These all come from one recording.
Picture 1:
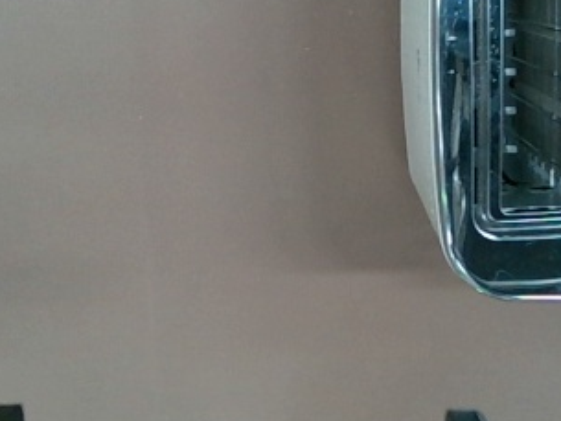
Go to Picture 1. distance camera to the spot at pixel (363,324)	609 mm
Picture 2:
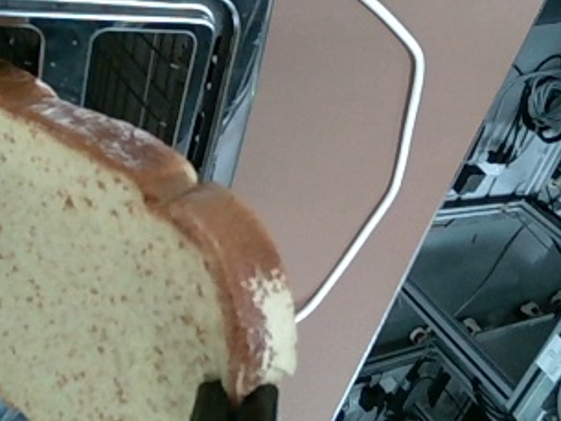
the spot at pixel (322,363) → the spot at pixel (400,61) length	376 mm
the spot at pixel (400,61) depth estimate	585 mm
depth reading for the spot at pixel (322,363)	813 mm
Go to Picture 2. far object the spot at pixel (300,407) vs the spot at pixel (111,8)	the spot at pixel (300,407)
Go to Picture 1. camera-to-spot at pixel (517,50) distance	428 mm
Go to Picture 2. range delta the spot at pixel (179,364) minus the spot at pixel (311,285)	-552 mm
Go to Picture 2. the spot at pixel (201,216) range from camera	148 mm
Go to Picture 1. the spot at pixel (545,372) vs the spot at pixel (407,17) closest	the spot at pixel (407,17)
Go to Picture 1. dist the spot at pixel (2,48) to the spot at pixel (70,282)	200 mm
